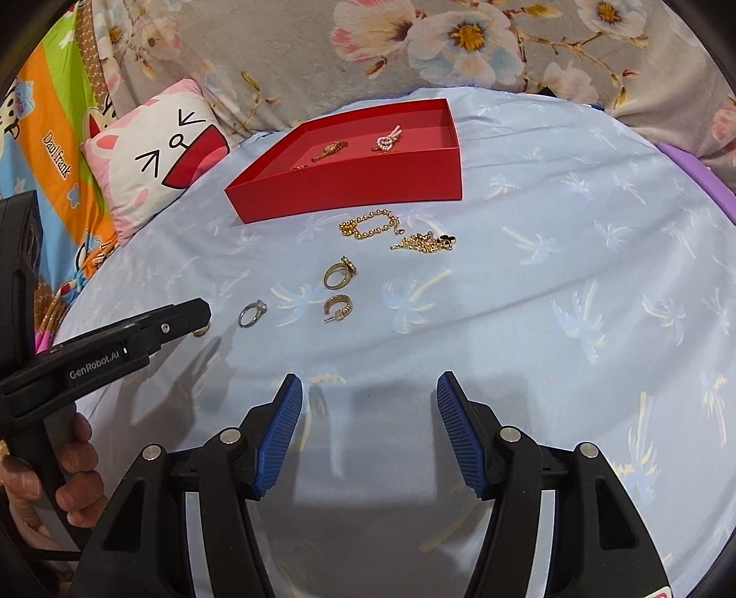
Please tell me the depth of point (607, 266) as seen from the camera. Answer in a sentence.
Point (607, 266) sits about 0.146 meters away.
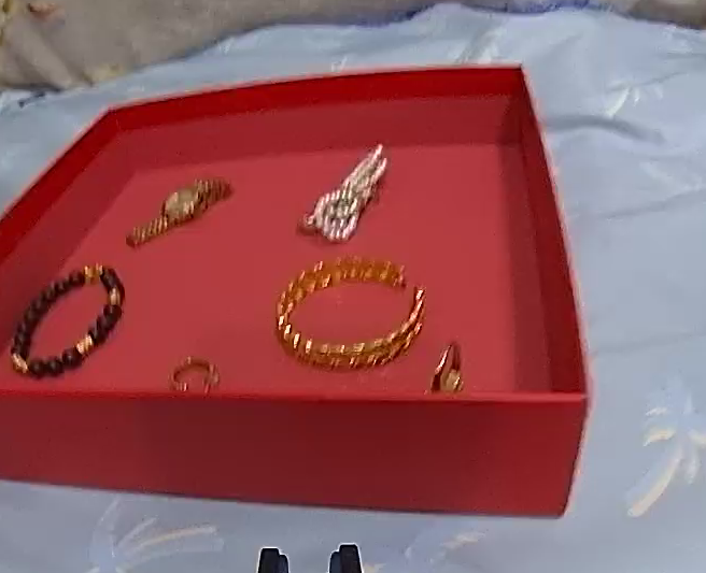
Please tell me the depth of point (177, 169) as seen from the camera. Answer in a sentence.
Point (177, 169) sits about 0.394 meters away.
